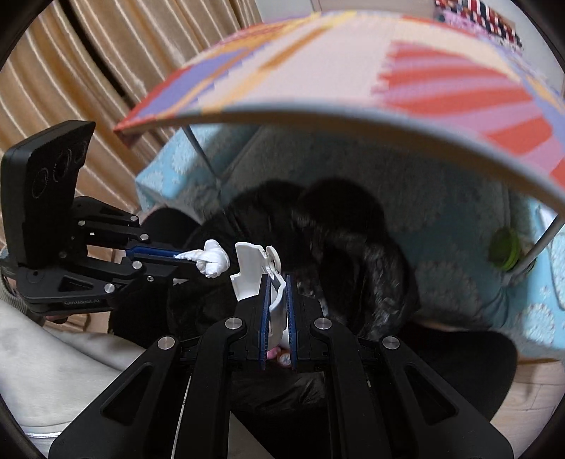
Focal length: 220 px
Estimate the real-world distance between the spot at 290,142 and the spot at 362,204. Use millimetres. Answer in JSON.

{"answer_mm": 357}

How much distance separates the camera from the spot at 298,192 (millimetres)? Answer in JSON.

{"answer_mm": 214}

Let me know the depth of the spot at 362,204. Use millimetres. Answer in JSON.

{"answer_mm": 188}

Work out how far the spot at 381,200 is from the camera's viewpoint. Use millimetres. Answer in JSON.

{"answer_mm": 355}

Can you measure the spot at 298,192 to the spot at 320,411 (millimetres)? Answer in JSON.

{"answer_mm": 207}

